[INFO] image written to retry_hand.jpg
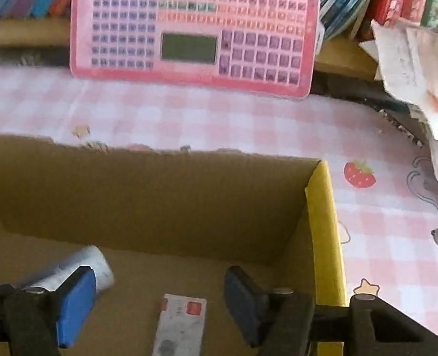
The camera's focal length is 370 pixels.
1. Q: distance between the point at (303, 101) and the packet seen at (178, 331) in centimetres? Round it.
34 cm
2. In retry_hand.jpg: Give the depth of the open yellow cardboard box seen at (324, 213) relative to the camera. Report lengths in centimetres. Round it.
19 cm
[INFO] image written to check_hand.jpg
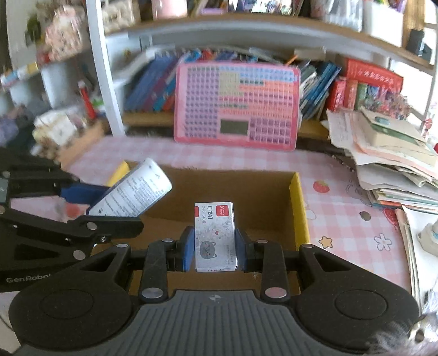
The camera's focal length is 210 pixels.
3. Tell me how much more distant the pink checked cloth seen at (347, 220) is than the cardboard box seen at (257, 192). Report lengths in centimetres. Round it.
5 cm
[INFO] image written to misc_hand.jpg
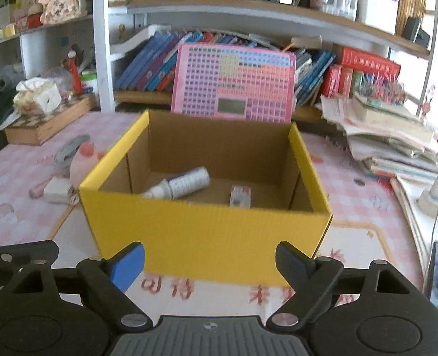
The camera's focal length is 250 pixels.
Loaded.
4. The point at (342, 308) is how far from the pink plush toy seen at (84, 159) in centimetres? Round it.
38 cm
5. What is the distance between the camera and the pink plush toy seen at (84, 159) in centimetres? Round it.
35 cm
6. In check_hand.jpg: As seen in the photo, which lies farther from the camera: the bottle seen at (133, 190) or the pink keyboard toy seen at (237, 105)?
the pink keyboard toy
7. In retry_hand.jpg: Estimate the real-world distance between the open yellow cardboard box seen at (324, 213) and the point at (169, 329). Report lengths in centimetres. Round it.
13 cm
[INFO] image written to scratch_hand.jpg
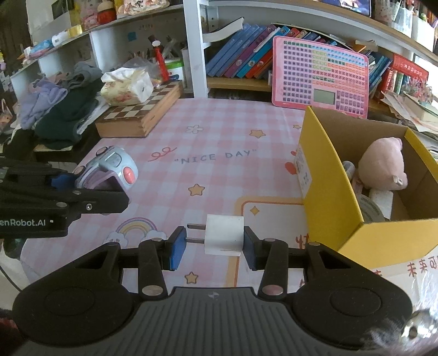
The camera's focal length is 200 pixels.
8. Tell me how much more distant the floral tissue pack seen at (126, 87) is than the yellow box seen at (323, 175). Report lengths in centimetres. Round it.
22 cm
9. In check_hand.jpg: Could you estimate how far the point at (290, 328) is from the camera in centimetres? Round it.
4 cm
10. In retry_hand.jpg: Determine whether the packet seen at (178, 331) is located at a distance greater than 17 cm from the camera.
yes
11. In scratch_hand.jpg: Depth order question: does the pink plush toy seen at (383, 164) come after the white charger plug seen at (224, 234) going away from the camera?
yes
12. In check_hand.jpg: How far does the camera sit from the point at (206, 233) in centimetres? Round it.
14 cm
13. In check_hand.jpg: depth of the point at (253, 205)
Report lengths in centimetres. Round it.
30 cm
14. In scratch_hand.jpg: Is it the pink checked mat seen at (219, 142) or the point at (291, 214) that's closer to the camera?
the point at (291, 214)
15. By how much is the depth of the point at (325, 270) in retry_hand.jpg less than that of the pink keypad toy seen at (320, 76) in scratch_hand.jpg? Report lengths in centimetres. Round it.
30 cm
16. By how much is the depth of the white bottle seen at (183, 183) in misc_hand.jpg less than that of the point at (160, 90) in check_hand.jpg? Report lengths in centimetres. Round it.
20 cm
